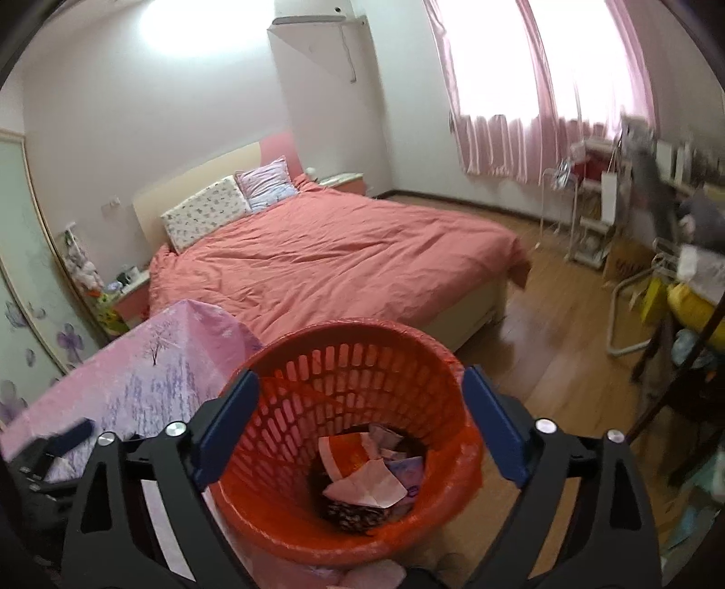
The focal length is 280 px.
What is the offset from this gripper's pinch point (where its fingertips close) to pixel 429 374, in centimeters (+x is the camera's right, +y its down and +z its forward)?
(7.6, 5.3, 17.5)

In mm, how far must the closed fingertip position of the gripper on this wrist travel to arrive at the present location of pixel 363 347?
226

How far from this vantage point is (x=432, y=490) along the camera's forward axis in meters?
0.179

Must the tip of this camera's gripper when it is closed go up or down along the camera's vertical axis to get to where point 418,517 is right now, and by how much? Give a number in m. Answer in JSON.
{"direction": "down", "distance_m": 0.119}

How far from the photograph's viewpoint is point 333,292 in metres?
0.840

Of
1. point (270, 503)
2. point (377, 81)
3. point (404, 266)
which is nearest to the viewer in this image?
point (270, 503)

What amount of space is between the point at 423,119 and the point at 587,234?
5.937ft

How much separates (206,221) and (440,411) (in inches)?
81.22

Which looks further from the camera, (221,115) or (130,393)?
(221,115)

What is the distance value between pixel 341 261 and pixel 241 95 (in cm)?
200.8

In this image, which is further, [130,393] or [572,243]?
[572,243]

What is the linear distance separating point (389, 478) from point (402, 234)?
0.921 meters

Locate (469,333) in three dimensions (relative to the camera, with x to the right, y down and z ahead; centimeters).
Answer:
(44.4, 15.5, 109.1)

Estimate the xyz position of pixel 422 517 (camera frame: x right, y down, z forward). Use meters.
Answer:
(0.042, 0.155, 0.147)

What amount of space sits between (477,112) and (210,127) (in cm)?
220.0

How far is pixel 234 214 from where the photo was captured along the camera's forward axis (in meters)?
1.900

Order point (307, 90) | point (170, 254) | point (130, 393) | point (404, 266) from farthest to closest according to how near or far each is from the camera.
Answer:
point (307, 90) > point (170, 254) > point (404, 266) > point (130, 393)

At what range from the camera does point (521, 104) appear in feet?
4.715

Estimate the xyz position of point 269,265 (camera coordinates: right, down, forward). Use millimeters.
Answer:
(-400, -132, 1170)

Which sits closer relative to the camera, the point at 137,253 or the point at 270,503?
the point at 270,503

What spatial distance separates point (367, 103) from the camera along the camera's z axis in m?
2.497

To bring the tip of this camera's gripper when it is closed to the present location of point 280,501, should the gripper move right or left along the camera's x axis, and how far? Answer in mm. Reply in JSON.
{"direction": "left", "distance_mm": 96}

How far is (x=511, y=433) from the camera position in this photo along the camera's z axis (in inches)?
2.87

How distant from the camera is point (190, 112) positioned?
5.233ft

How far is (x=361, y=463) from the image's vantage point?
368 mm

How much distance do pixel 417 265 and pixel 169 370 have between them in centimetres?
73.7

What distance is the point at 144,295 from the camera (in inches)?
63.27
